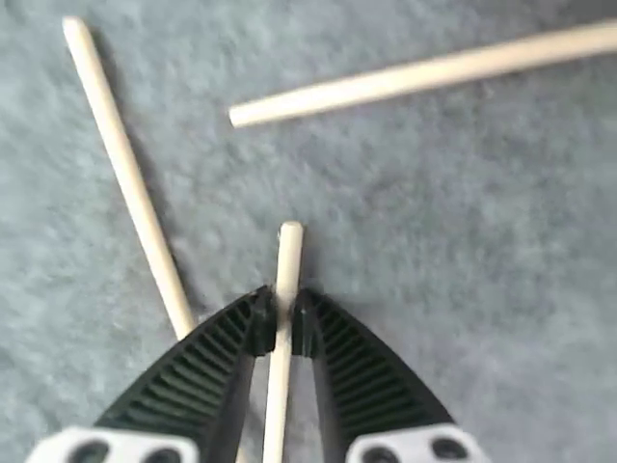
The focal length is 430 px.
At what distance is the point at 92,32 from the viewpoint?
108mm

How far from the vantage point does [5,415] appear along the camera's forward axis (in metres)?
0.141

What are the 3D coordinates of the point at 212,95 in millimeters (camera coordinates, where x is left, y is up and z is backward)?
(26, 34, -108)

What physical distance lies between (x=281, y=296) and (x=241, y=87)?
55 mm

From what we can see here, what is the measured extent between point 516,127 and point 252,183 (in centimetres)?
6.6

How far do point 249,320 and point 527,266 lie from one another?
72 millimetres

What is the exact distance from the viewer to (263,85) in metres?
0.107

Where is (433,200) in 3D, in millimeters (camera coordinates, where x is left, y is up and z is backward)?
(-29, 8, -109)

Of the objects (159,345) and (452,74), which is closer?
(452,74)

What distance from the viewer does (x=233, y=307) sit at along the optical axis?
0.111 metres

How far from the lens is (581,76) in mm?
99

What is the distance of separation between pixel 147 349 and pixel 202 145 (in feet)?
0.206

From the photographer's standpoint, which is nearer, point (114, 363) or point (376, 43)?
point (376, 43)

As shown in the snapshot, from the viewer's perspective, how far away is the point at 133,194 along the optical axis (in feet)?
0.379

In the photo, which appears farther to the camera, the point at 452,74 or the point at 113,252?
the point at 113,252

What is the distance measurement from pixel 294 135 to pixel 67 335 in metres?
0.091

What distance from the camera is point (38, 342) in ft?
0.433

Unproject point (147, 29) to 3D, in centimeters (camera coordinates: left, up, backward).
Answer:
(4.2, 4.9, -10.6)

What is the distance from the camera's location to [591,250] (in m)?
0.109

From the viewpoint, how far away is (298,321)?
0.112 meters

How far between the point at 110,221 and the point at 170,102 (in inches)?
1.45
